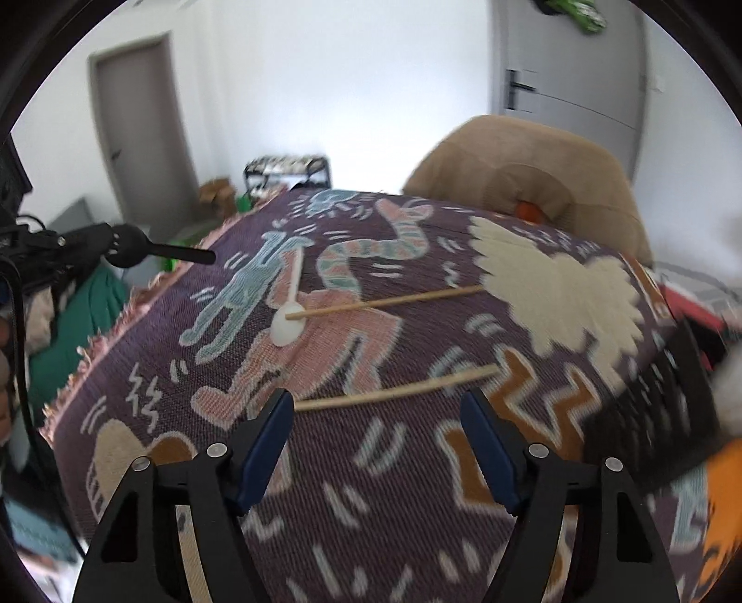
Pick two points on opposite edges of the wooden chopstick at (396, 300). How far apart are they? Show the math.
Physical size: about 20.2 cm
Opposite edges: (285, 317), (484, 287)
Size in the image = sqrt((484 - 285)^2 + (317 - 287)^2) = 201 px
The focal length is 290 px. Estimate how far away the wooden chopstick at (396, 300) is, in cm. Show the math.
Depth = focal length * physical size / size in the image = 290 * 20.2 / 201 = 29.1 cm
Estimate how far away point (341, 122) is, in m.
1.477
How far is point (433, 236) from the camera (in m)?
0.360
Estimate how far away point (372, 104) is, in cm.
133.0
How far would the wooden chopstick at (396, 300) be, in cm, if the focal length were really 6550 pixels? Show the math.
Depth = focal length * physical size / size in the image = 6550 * 20.2 / 201 = 658.3 cm
